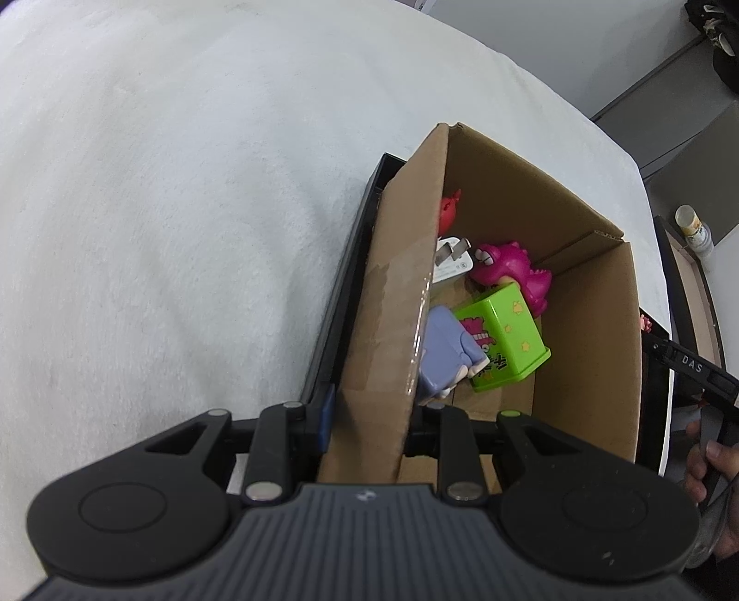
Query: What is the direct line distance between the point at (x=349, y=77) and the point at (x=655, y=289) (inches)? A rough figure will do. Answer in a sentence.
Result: From the point at (x=349, y=77) to the point at (x=655, y=289) it is 19 in.
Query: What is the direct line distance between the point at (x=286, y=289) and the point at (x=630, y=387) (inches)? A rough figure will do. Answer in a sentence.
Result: From the point at (x=286, y=289) to the point at (x=630, y=387) it is 8 in.
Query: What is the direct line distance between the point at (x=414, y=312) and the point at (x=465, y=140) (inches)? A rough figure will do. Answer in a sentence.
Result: From the point at (x=414, y=312) to the point at (x=465, y=140) it is 4 in.
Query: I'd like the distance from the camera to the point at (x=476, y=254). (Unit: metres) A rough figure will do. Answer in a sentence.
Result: Measured from the camera, the point at (x=476, y=254) is 0.22 m away.
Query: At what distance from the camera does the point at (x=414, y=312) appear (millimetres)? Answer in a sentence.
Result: In camera coordinates, the point at (x=414, y=312) has a depth of 116 mm.
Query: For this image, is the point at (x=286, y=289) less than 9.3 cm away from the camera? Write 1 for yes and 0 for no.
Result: 0
